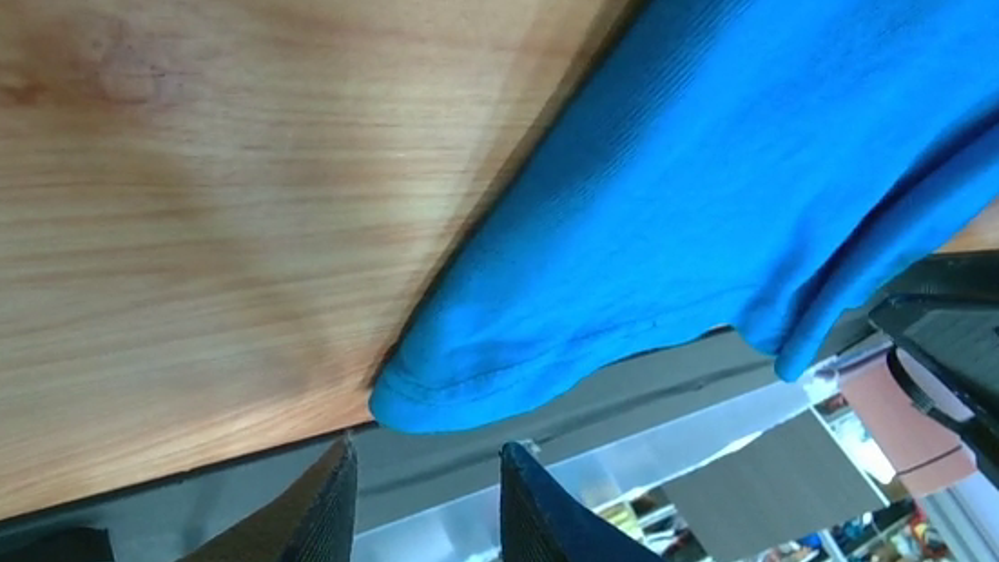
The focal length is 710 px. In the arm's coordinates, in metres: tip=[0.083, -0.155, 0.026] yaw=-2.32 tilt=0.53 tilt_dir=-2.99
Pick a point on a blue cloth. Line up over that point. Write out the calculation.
Blue cloth: pixel (784, 138)
Going straight down, the gripper lands at: (401, 399)
Gap right in the picture ≈ 0.075 m
Gap up in the picture ≈ 0.047 m
Picture right, in the arm's axes = (cos(yaw), sin(yaw)) = (cos(-2.32), sin(-2.32)) = (-0.681, -0.732)
Picture up, in the arm's axes = (-sin(yaw), cos(yaw)) = (0.732, -0.681)
Move = gap right × picture right + gap up × picture up = 0.075 × (-0.681, -0.732) + 0.047 × (0.732, -0.681) = (-0.017, -0.087) m
New position = tip + move = (0.083, -0.155) + (-0.017, -0.087) = (0.066, -0.242) m
Distance to move = √((-0.017)² + (-0.087)²) = 0.089 m
Already lined up (within 0.02 m)? 0.089 ≥ 0.02, so no
